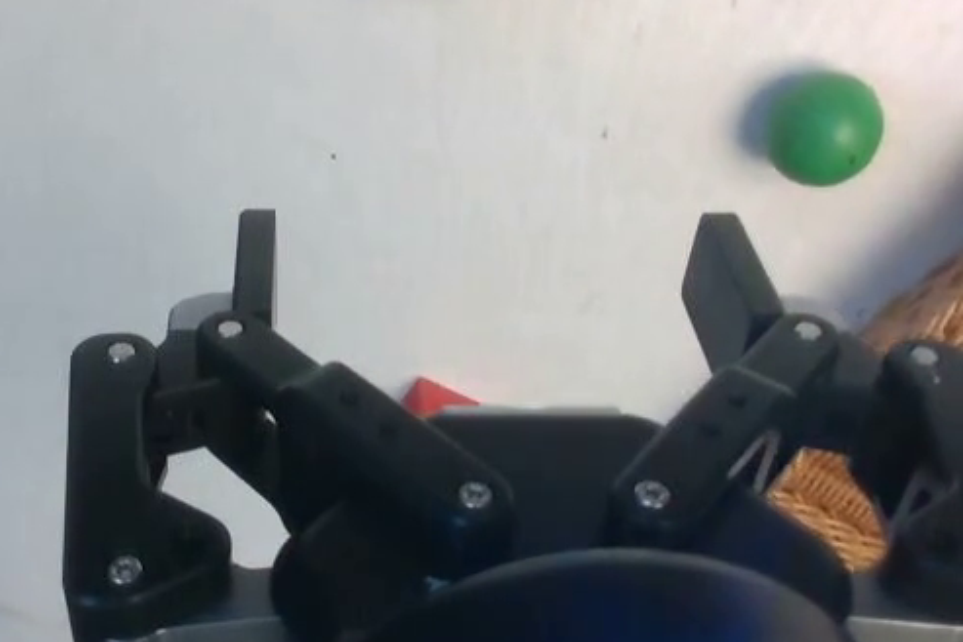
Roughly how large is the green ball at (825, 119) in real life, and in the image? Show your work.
Physical size ≈ 4.3 cm
Endpoints: (825, 71), (825, 186)
Size in the image = 186 - 71 = 115 px
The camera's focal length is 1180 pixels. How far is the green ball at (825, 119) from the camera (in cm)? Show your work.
Distance = focal length × physical size / size in the image = 1180 × 4.3 / 115 = 44.1 cm
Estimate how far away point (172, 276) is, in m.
0.547
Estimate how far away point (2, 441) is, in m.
0.615
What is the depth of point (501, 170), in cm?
50.8
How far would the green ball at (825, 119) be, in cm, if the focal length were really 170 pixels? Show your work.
Distance = focal length × physical size / size in the image = 170 × 4.3 / 115 = 6.4 cm
